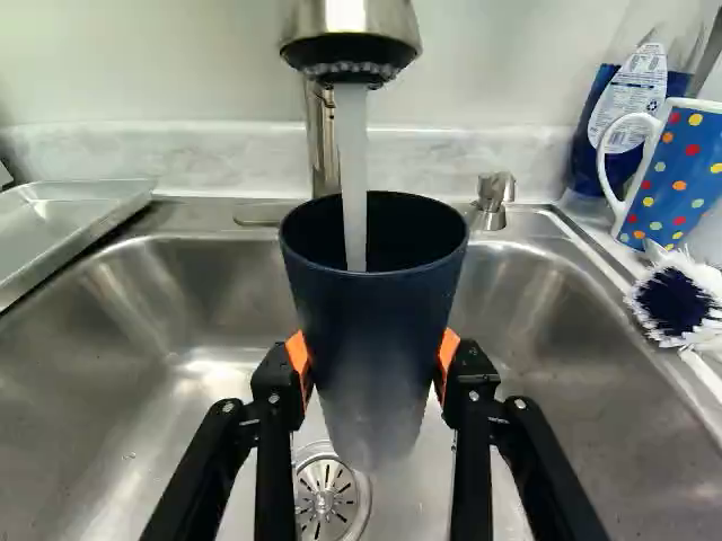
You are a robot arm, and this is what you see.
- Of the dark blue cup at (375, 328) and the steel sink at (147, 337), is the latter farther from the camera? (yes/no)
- Yes.
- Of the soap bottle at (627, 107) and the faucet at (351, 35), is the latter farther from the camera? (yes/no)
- No.
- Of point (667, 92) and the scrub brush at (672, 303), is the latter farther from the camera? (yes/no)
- No.
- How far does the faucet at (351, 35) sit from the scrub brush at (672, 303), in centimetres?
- Best guess: 27.0 cm.
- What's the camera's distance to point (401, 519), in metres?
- 0.289 m or so.
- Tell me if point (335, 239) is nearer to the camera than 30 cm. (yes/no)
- Yes.
